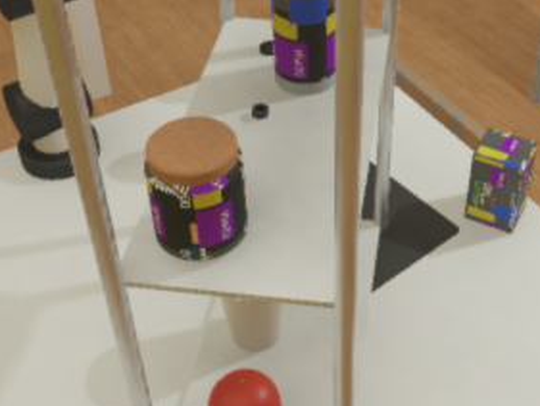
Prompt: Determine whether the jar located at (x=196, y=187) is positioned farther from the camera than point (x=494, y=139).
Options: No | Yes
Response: No

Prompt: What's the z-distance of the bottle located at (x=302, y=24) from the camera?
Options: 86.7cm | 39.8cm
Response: 86.7cm

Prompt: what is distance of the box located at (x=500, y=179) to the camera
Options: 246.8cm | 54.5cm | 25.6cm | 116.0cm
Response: 116.0cm

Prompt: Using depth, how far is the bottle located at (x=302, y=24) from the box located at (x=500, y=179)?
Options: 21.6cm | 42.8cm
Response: 42.8cm

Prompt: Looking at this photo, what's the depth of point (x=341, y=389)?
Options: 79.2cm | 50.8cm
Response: 79.2cm

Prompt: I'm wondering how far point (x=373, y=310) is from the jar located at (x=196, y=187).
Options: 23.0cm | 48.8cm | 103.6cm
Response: 48.8cm

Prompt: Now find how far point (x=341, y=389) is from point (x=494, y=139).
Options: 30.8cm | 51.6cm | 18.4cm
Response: 51.6cm

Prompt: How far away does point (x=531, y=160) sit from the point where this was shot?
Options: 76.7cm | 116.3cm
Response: 116.3cm

